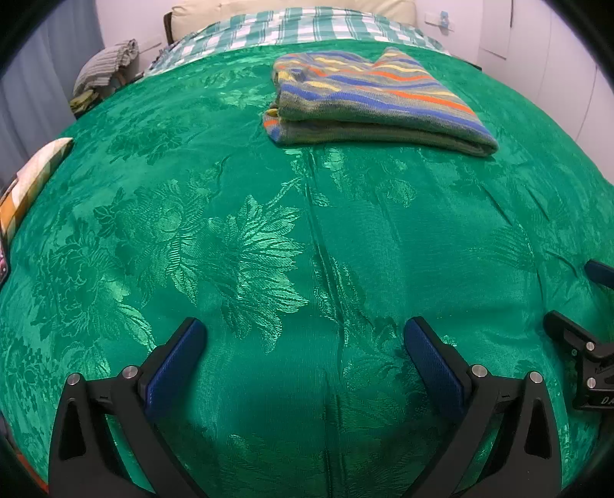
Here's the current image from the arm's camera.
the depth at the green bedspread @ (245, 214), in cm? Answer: 11.8
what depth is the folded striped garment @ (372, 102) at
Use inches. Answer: 5.4
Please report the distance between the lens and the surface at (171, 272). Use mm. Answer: 103
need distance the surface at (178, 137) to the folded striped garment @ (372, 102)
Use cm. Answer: 16.9
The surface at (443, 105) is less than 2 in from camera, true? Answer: No.
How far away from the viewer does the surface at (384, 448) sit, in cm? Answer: 6.2
